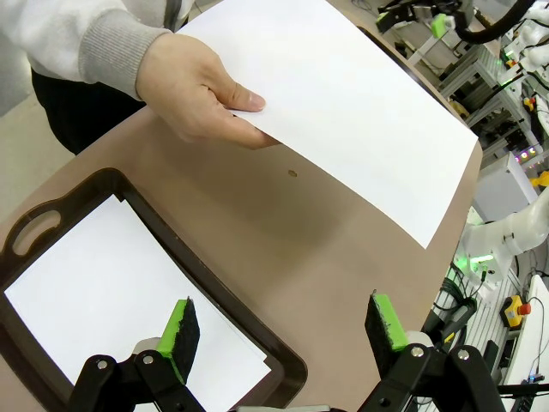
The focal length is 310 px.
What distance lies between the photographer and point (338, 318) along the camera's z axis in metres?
0.439

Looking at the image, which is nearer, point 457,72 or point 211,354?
point 211,354

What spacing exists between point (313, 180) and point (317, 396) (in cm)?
33.8

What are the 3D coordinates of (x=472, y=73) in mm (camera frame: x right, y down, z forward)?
(1252, -855, 1555)

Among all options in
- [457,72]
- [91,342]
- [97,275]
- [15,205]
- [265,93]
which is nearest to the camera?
[265,93]

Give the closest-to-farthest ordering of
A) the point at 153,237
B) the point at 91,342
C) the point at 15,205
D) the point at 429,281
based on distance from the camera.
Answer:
1. the point at 91,342
2. the point at 153,237
3. the point at 429,281
4. the point at 15,205

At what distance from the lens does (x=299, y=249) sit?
455 millimetres

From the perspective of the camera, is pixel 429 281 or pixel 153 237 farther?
pixel 429 281

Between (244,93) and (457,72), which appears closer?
(244,93)

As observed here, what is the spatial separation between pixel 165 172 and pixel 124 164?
61 millimetres

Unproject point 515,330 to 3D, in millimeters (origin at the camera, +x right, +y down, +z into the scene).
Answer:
(822, 419, 770)

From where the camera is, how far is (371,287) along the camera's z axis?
0.478m

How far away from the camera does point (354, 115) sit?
0.280 m

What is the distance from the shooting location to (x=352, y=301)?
45.6cm

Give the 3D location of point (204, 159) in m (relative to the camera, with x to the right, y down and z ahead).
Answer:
(-0.104, -0.073, 0.450)

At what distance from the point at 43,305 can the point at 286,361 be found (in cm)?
32.4

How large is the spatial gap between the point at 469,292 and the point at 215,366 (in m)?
0.747

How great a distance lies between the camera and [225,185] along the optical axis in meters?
0.448

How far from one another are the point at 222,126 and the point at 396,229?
0.416 meters

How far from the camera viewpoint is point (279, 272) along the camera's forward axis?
43.1cm

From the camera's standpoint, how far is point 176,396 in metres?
0.081

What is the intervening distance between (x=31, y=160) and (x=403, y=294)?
5.222 ft

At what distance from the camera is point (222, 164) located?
457 mm
